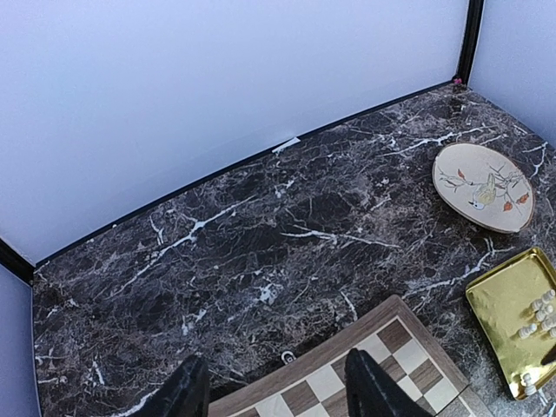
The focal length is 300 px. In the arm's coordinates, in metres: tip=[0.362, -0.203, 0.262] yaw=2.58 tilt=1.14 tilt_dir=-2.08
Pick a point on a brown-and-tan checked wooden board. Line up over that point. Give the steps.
Brown-and-tan checked wooden board: pixel (306, 388)
Spot straight below the gripper: (301, 404)
Error right in the image ≈ 0.005 m
Error up in the image ≈ 0.018 m
Image right, in the arm's axes = (cos(yaw), sin(yaw)) = (cos(2.58), sin(2.58)) = (-0.846, 0.533)
Image up, in the arm's axes = (-sin(yaw), cos(yaw)) = (-0.533, -0.846)
Move = error right × image right + error up × image up = 0.005 × (-0.846, 0.533) + 0.018 × (-0.533, -0.846) = (-0.014, -0.013) m
New position = tip + move = (0.362, -0.203) + (-0.014, -0.013) = (0.348, -0.216) m
Length of the move = √((-0.014)² + (-0.013)²) = 0.019 m
Lined up before moving (within 0.02 m)? 0.019 < 0.02, so yes
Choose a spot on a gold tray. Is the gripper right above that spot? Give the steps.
Gold tray: pixel (500, 295)
Spot straight below the gripper: (301, 404)
Error right in the image ≈ 0.279 m
Error up in the image ≈ 0.093 m
Image right, in the arm's axes = (cos(yaw), sin(yaw)) = (cos(2.58), sin(2.58)) = (-0.846, 0.533)
Image up, in the arm's axes = (-sin(yaw), cos(yaw)) = (-0.533, -0.846)
Move = error right × image right + error up × image up = 0.279 × (-0.846, 0.533) + 0.093 × (-0.533, -0.846) = (-0.286, 0.070) m
New position = tip + move = (0.362, -0.203) + (-0.286, 0.070) = (0.076, -0.133) m
Length of the move = √((-0.286)² + 0.070²) = 0.294 m
Lined up (within 0.02 m)? 0.294 ≥ 0.02, so no
